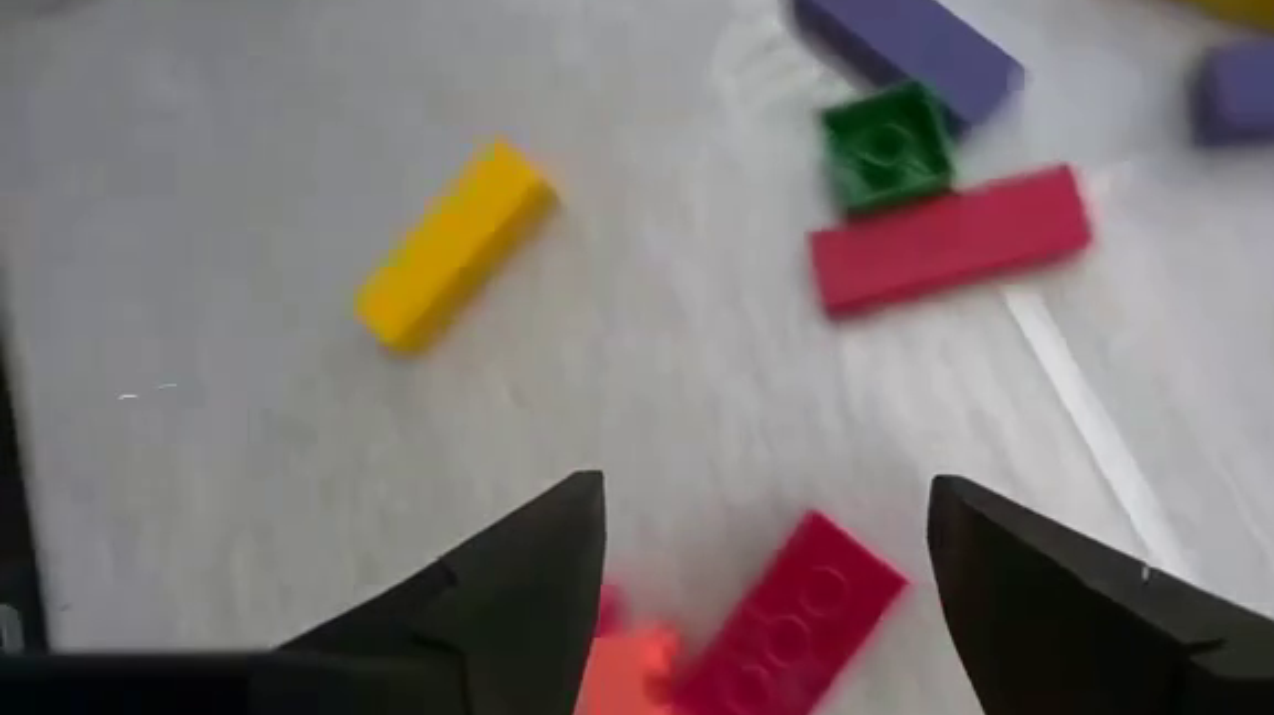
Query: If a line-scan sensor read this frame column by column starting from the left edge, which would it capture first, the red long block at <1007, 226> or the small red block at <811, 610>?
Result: The small red block
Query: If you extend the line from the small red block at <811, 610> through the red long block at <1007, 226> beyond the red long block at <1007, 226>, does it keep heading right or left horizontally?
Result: Right
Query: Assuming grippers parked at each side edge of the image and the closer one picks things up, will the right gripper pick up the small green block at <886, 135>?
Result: Yes
